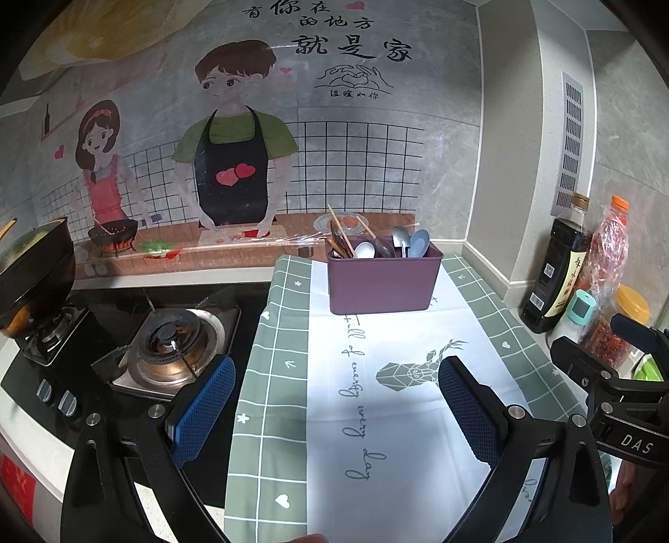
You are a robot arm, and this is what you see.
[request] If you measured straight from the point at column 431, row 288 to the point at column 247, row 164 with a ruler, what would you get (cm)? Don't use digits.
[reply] Forty-three centimetres.
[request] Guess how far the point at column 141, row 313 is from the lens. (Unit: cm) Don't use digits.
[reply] Forty-one centimetres.
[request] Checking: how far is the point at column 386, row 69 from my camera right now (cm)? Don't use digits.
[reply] Thirty-seven centimetres.
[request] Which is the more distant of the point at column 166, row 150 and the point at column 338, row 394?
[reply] The point at column 166, row 150.
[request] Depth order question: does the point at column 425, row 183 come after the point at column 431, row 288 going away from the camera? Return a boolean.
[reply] True
